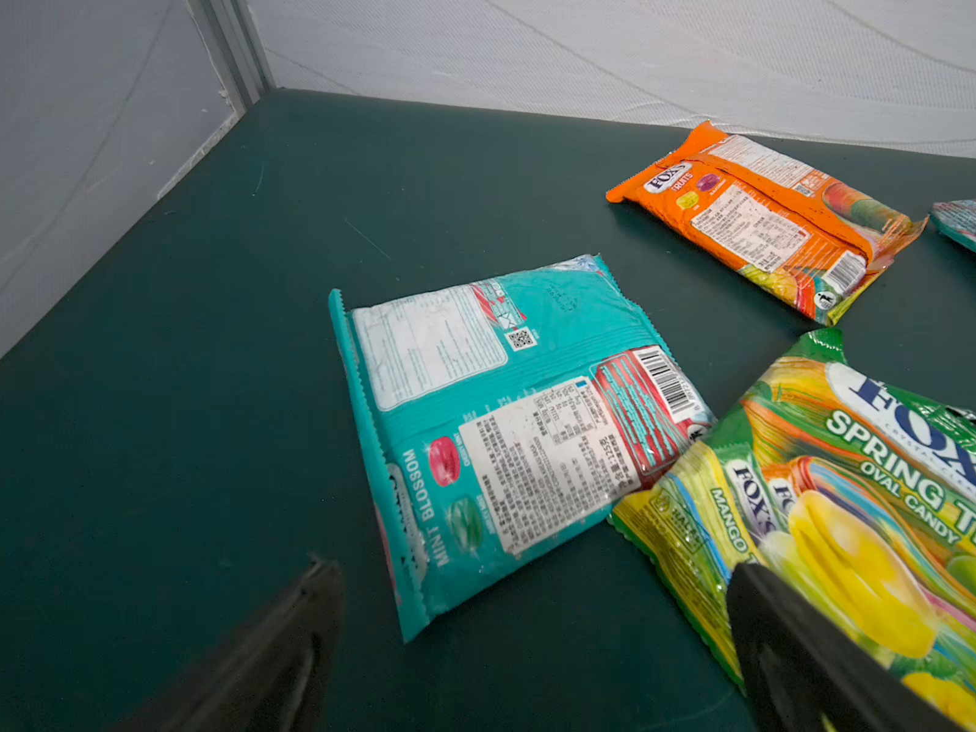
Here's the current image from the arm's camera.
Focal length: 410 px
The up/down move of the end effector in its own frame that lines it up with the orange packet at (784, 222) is 4.0 centimeters up.
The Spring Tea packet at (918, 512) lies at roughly 15.1 centimeters from the camera.
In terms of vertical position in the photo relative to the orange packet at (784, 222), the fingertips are further down.
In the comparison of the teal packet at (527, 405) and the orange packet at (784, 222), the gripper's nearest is the teal packet.
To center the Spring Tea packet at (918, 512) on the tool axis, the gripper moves 14.1 centimeters right and 2.9 centimeters down.
